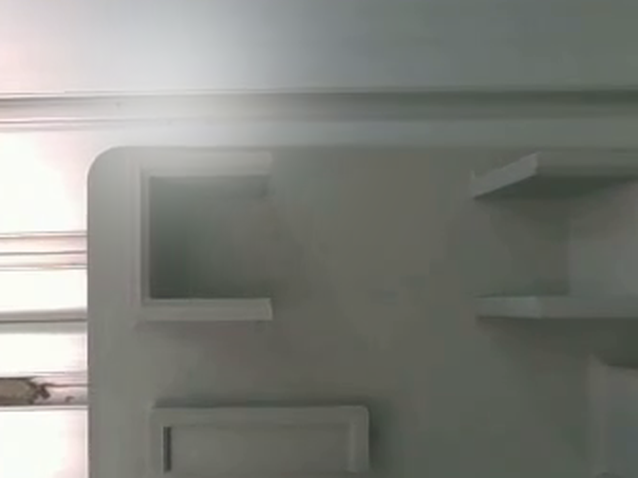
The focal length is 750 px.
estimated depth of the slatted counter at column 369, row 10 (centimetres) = 22.6
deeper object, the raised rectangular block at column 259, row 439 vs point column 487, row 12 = point column 487, row 12
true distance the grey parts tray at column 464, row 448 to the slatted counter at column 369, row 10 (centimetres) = 12.8
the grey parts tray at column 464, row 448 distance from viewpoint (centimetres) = 21.4
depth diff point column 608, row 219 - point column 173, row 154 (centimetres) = 3.3
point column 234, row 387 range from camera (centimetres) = 20.4
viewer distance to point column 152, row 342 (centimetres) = 20.2
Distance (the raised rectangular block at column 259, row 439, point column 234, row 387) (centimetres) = 1.6
